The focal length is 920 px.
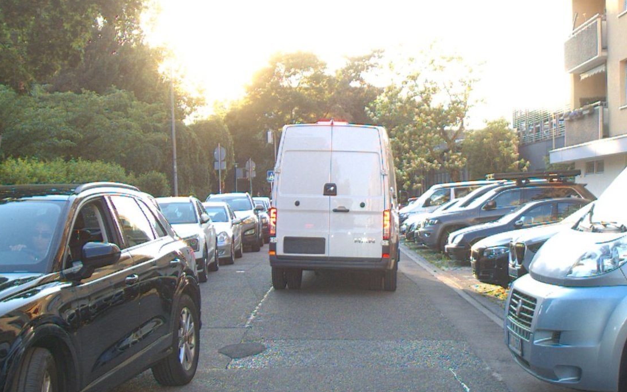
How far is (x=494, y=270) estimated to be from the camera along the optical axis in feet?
46.7

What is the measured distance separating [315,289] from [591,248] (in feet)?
29.6

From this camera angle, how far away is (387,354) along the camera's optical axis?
30.0 feet

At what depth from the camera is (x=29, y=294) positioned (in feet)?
16.1

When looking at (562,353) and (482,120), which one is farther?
(482,120)

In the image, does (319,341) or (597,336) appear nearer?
(597,336)

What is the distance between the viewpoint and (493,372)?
811 cm

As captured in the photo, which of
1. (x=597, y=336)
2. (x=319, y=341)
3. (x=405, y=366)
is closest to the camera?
(x=597, y=336)

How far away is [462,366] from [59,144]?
28.1m

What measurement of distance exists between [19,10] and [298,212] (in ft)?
25.9

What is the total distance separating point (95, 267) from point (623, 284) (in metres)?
3.49

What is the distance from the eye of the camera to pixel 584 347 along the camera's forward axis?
620 cm

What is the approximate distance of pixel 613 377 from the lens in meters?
6.15

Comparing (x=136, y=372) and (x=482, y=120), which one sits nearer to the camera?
(x=136, y=372)

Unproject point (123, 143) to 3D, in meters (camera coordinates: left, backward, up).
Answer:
(9.60, -47.11, 2.53)

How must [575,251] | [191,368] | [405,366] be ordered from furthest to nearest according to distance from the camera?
[405,366], [191,368], [575,251]

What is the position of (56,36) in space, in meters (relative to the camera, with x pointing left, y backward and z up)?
(5.55, -20.18, 3.28)

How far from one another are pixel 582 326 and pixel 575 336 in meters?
0.08

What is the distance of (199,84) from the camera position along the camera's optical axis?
7993 cm

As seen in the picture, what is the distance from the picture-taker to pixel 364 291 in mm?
15018

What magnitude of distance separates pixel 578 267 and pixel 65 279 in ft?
11.4

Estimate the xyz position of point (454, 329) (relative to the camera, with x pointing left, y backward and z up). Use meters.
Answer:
(-1.65, -10.71, -1.48)

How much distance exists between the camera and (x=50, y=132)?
103 feet
